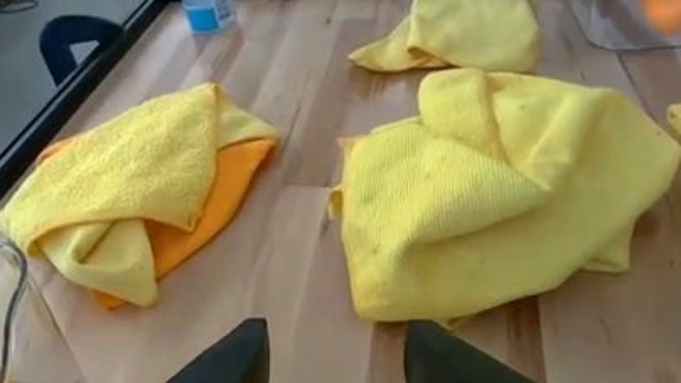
[request] Looking at the yellow towel at (489, 199), how wide is it? Reply in plain English.
[reply] The span of the yellow towel at (489, 199) from edge to edge is 194 mm.
[request] What is the depth value of the yellow towel at (489, 199)? Reply in plain English.
[reply] From where the picture was taken, the yellow towel at (489, 199) is about 264 mm away.
